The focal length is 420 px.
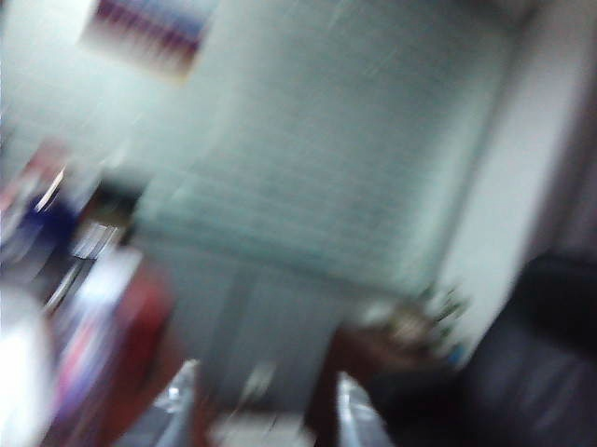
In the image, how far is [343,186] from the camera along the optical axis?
1.67 m

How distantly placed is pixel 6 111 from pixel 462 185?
171.9cm

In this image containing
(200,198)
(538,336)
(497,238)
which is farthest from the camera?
(497,238)

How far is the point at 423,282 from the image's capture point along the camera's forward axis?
1935 mm

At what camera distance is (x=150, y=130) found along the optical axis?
1327 mm

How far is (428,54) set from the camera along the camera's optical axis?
68.23 inches

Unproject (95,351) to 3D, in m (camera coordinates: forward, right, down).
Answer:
(0.332, -0.164, 0.099)

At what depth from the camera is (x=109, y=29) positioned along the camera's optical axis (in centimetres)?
123.1

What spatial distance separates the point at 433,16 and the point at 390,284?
1120 millimetres

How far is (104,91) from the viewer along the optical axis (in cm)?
125.1

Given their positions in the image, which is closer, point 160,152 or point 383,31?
point 160,152

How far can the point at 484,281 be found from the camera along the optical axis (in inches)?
67.90

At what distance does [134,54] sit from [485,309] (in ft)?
5.07

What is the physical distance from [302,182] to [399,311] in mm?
662

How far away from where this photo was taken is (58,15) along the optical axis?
1158 millimetres

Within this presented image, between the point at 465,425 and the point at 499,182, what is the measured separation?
1.00 m

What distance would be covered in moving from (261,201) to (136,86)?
0.54m

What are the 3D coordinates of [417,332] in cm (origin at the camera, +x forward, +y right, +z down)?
(161.1, 42.1, 41.2)

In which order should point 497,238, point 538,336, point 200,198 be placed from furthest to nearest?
1. point 497,238
2. point 200,198
3. point 538,336

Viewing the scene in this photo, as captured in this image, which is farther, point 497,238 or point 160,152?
point 497,238

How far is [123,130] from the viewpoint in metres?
1.29

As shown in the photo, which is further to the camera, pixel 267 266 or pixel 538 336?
pixel 267 266

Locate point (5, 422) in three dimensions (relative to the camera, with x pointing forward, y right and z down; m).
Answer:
(0.242, -0.174, 0.114)
